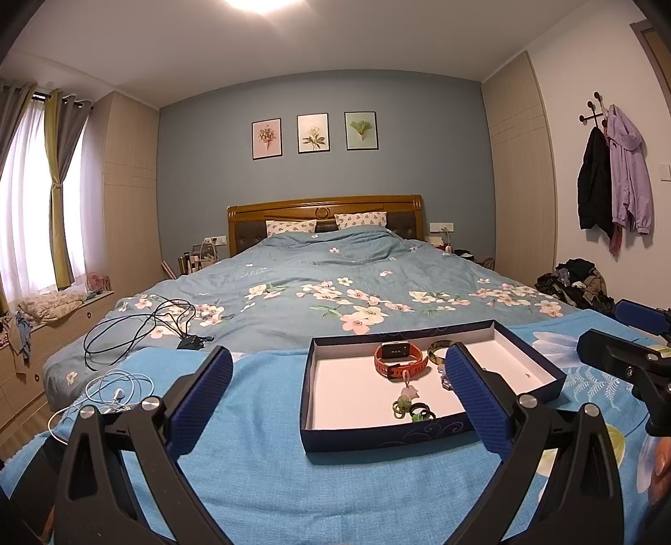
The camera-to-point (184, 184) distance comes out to two hundred thirty-three centimetres.
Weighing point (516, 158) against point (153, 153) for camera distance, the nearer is point (516, 158).
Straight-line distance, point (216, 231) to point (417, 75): two hundred sixty-two centimetres.
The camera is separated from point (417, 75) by two hundred seven centimetres.
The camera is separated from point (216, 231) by two hundred forty-three centimetres.
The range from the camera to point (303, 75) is two hundred ten centimetres.
